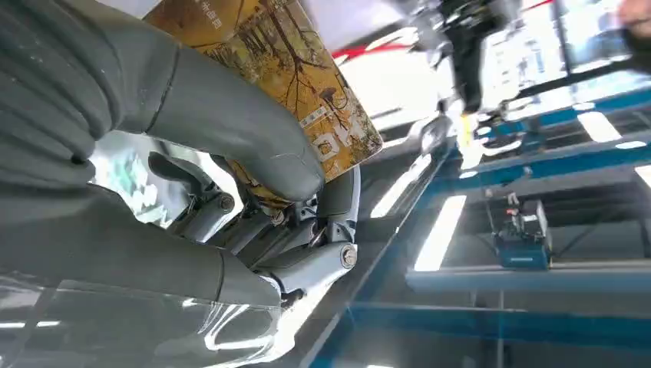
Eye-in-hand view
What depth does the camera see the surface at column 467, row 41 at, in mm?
1741
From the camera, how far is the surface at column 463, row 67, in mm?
1783
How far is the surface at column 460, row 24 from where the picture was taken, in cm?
172
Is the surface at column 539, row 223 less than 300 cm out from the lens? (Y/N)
Y
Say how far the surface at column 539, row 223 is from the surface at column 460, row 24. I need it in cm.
122
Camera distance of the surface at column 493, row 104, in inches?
70
